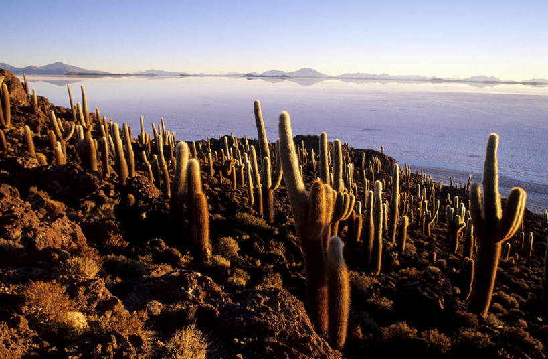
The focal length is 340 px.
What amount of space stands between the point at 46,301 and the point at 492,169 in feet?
30.7

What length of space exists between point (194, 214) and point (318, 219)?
3921 mm

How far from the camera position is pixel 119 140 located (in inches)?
502

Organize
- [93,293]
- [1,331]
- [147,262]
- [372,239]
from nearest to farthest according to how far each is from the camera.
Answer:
[1,331], [93,293], [147,262], [372,239]

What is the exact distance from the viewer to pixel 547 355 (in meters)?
8.01

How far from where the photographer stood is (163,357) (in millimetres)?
4422

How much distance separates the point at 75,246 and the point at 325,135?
7.37 metres

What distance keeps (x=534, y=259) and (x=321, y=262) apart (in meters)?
16.0

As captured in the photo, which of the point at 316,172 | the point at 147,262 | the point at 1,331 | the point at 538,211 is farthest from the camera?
the point at 538,211

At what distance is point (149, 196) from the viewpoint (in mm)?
12031

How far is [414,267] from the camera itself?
12859 millimetres

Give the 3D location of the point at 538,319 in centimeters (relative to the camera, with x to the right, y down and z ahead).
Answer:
(800, 423, 1039)

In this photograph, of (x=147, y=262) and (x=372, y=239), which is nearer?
(x=147, y=262)

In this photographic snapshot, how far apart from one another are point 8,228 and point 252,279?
553 cm

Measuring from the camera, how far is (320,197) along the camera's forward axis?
21.5ft

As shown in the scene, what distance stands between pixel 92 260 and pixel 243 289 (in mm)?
3403

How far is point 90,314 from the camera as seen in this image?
5.09m

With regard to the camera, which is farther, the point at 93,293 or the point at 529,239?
the point at 529,239

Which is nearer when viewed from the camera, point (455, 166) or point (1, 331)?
point (1, 331)

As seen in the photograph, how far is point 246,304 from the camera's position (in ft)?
19.3

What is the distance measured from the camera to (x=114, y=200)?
11469mm

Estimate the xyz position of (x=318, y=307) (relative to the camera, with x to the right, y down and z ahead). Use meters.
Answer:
(0.93, 2.63, 7.11)

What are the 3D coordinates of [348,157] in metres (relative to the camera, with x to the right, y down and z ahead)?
(6.85, -2.01, 31.77)
